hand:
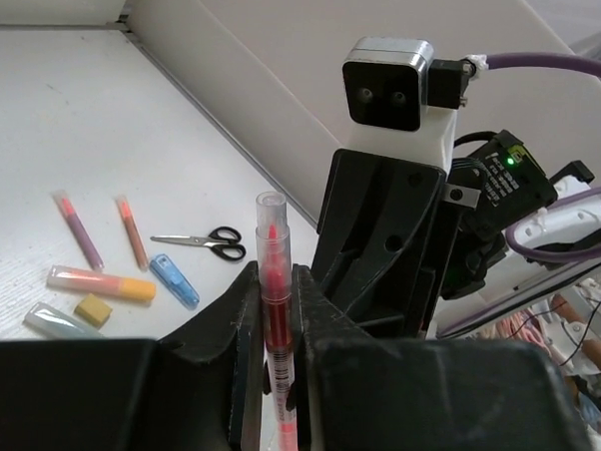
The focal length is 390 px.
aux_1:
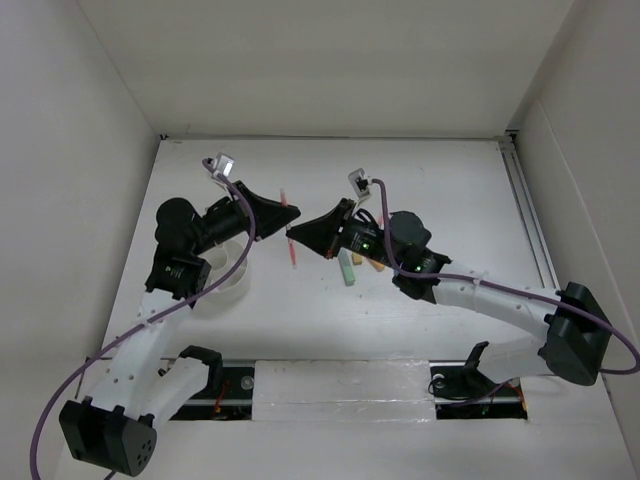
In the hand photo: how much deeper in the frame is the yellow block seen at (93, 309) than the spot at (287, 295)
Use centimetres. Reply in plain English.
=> It's 31 cm farther away.
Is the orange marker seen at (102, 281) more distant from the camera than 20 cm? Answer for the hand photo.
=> Yes.
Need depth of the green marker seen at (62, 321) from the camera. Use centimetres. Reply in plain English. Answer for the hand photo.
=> The camera is 40 cm from the green marker seen at (62, 321).
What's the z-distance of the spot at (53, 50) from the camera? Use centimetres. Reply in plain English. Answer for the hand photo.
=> That's 64 cm.
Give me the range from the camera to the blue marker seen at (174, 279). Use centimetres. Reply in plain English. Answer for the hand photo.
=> I'd say 52 cm.
